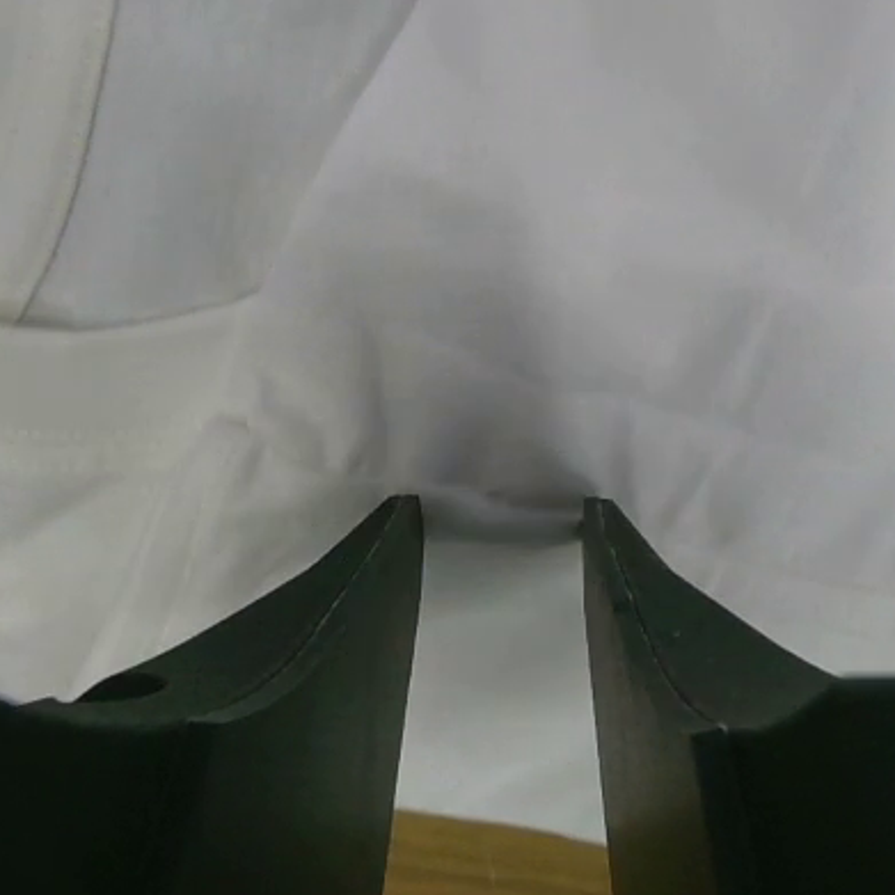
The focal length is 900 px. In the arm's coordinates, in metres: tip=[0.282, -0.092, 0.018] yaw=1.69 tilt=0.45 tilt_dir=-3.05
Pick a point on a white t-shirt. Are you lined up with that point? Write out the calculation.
White t-shirt: pixel (788, 202)
Spot straight below the gripper: (499, 507)
Gap right in the image: about 0.043 m
Gap up in the image: about 0.052 m
Image right, in the arm's axes = (cos(yaw), sin(yaw)) = (cos(1.69), sin(1.69)) = (-0.119, 0.993)
Image up, in the arm's axes = (-sin(yaw), cos(yaw)) = (-0.993, -0.119)
Move = gap right * image right + gap up * image up = 0.043 * (-0.119, 0.993) + 0.052 * (-0.993, -0.119) = (-0.057, 0.037) m
New position = tip + move = (0.282, -0.092) + (-0.057, 0.037) = (0.225, -0.055) m
Length of the move = sqrt((-0.057)^2 + 0.037^2) = 0.068 m
Lined up (within 0.02 m)? 0.068 >= 0.02, so no
